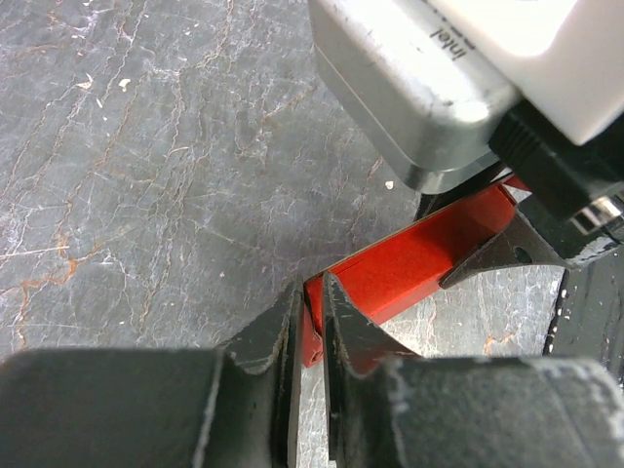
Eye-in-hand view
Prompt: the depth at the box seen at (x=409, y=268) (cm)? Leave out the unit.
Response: 17.7

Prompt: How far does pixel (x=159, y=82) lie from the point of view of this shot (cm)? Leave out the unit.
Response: 27.3

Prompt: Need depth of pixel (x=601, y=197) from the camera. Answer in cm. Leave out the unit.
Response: 4.8

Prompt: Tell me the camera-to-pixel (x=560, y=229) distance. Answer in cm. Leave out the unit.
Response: 9.5

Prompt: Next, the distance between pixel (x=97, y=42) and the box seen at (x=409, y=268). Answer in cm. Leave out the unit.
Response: 27.2

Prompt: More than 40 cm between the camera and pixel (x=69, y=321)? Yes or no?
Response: No.

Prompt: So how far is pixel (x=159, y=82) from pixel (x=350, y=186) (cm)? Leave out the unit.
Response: 15.7

